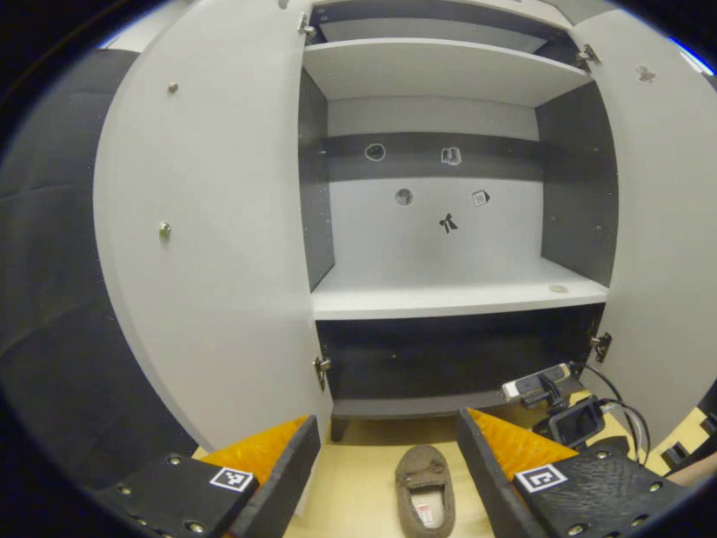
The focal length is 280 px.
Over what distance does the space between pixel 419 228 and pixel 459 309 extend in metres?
0.29

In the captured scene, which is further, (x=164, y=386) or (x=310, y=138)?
(x=310, y=138)

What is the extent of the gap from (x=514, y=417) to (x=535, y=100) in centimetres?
78.4

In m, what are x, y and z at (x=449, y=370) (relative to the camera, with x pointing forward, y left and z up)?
(0.468, -0.169, -0.217)

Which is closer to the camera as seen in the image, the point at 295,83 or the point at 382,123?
the point at 295,83

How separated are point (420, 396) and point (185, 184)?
0.45m

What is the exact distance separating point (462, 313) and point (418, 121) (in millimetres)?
468

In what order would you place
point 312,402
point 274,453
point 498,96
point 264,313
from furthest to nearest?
point 498,96 → point 312,402 → point 264,313 → point 274,453

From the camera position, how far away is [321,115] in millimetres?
483

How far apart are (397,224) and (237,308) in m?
0.45

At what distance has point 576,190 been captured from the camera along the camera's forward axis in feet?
1.25

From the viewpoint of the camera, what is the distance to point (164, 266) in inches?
4.57

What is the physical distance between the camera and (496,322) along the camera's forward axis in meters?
0.59

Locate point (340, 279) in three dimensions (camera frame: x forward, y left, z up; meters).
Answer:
(0.486, 0.032, -0.021)

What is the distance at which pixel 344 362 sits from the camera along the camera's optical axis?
0.53 meters

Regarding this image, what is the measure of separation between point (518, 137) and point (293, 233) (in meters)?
0.55

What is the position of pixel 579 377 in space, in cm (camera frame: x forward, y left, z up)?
(35.3, -40.4, -22.6)

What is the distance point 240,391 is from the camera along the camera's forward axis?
0.17 metres

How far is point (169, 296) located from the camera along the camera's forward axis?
118mm

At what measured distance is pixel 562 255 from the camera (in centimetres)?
45.0

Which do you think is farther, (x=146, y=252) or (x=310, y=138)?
(x=310, y=138)

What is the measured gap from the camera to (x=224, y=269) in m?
0.17

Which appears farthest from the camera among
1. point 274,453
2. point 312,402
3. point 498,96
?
point 498,96
